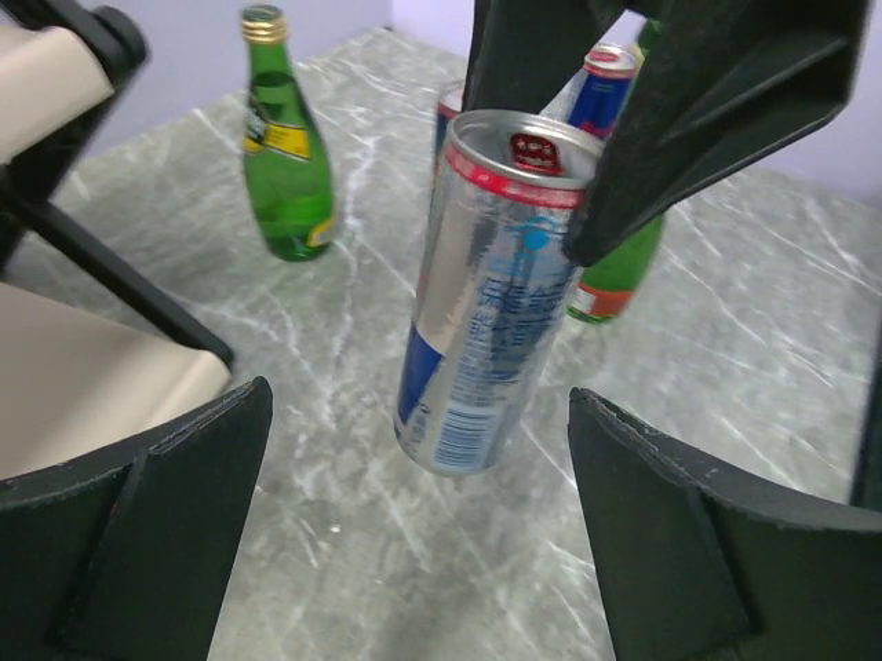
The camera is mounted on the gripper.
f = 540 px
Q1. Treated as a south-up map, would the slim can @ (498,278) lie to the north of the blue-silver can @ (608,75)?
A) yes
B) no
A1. A) yes

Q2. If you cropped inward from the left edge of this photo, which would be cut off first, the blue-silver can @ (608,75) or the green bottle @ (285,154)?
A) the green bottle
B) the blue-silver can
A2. A) the green bottle

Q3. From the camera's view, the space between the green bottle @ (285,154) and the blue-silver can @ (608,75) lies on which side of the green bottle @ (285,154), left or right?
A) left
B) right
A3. B) right

